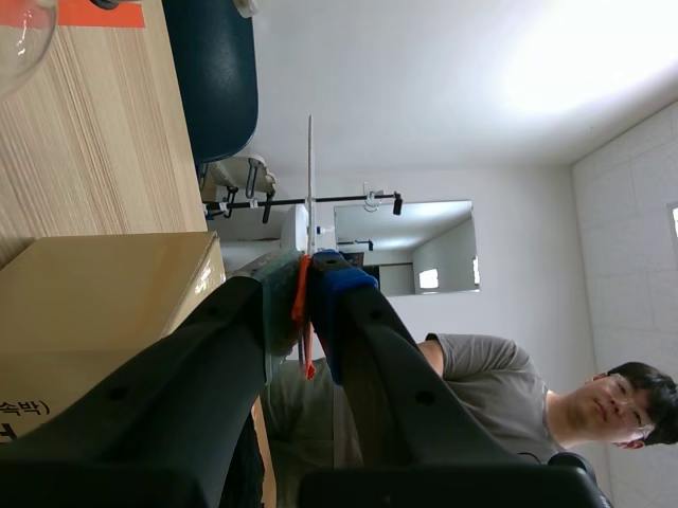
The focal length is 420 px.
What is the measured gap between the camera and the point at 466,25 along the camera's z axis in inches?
54.67

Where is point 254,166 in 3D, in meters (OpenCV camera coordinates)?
(-0.459, -0.431, 2.101)

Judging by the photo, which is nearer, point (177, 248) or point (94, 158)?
point (177, 248)

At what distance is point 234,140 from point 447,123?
1.690m

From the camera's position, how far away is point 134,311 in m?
0.180

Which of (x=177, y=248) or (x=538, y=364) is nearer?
(x=177, y=248)

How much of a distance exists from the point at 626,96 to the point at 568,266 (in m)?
1.091

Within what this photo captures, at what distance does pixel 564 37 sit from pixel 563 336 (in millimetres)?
1780

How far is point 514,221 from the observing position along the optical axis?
2.636 meters

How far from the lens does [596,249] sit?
8.043ft

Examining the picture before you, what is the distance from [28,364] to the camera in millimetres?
158

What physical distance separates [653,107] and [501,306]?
4.302 feet

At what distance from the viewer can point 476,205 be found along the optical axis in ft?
8.730

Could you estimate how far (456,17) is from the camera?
4.423 ft

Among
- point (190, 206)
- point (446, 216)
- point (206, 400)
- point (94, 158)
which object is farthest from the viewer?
point (446, 216)

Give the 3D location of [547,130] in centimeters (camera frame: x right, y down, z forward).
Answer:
(106.5, -63.9, 216.6)

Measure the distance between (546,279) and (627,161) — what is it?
813mm

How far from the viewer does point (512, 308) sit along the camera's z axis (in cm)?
258.5

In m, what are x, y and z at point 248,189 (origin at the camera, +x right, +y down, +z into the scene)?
(-0.511, -0.326, 2.186)

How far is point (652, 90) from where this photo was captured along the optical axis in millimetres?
1796

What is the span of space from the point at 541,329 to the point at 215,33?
2583mm

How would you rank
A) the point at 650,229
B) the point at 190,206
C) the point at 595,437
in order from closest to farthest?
the point at 190,206
the point at 595,437
the point at 650,229

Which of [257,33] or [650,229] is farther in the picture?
[650,229]
